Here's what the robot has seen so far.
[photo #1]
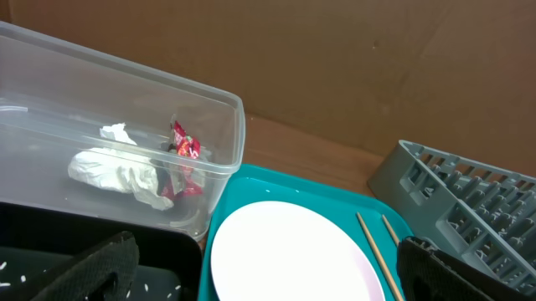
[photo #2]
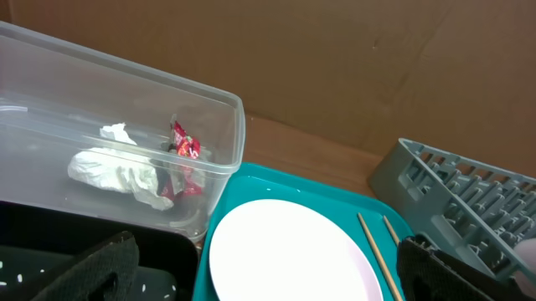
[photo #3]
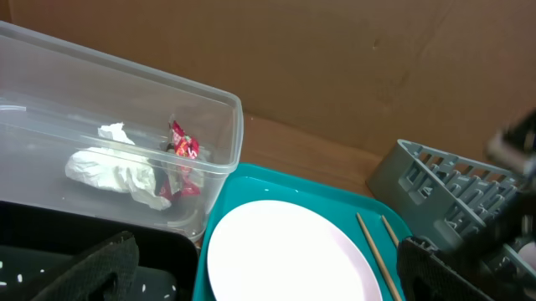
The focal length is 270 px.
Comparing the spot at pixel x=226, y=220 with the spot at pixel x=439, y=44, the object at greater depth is the spot at pixel x=439, y=44.
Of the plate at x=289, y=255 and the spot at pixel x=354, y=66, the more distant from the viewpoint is the spot at pixel x=354, y=66.
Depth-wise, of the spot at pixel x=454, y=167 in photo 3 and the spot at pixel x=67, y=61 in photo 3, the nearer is the spot at pixel x=67, y=61 in photo 3.
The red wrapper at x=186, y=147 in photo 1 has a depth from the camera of 37.4 centimetres.
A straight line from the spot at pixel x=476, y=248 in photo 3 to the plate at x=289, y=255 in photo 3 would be 17.3 centimetres long.
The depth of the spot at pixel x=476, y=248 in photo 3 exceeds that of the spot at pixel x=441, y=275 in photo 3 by 12.8 centimetres.
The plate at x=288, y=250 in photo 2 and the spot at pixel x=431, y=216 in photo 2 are 23.4 centimetres apart.
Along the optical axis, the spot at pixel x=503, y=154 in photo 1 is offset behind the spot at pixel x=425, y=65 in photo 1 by 12.4 centimetres.
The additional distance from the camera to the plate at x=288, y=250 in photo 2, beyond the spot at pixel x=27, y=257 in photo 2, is 9.6 centimetres.
